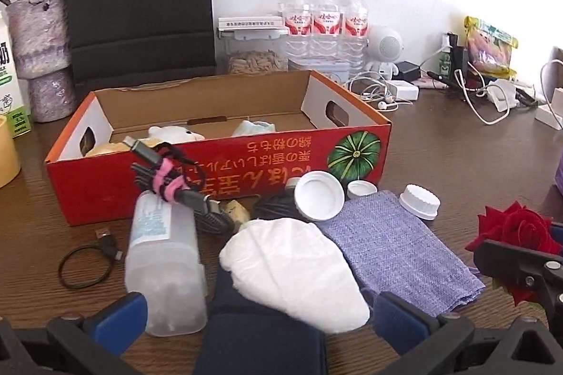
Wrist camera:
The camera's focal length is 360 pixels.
(1) Would tapping the plastic bottle seen at (163, 268) from the left move it closer to the middle of the image?
Solution: Yes.
(2) Which side of the frame should the arm head for if it wants to avoid the plastic bottle seen at (163, 268): right or left?
Solution: Right.
